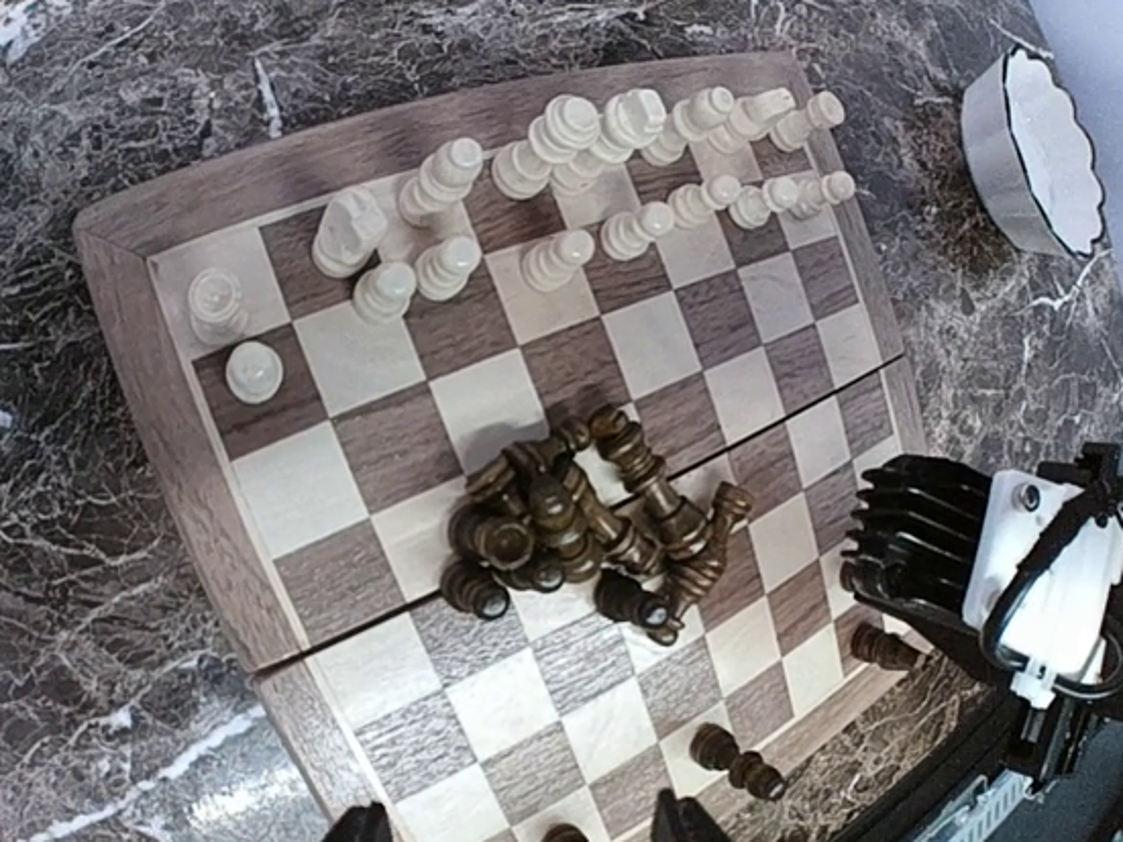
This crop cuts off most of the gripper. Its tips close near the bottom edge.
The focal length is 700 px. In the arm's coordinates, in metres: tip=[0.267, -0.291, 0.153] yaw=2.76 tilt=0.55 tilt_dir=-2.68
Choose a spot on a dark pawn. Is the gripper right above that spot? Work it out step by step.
Dark pawn: at (716, 751)
Going straight down, the gripper lands at: (373, 643)
Offset right in the image: about 0.119 m
Offset up in the image: about -0.054 m
Image right, in the arm's axes = (cos(yaw), sin(yaw)) = (cos(2.76), sin(2.76)) = (-0.928, 0.372)
Image up, in the arm's axes = (-sin(yaw), cos(yaw)) = (-0.372, -0.928)
Move = offset right * image right + offset up * image up = 0.119 * (-0.928, 0.372) + (-0.054) * (-0.372, -0.928) = (-0.090, 0.094) m
Target = tip + move = (0.267, -0.291) + (-0.090, 0.094) = (0.177, -0.197) m
Length of the move = sqrt((-0.090)^2 + 0.094^2) = 0.130 m
Lined up (within 0.02 m)? 0.130 >= 0.02, so no
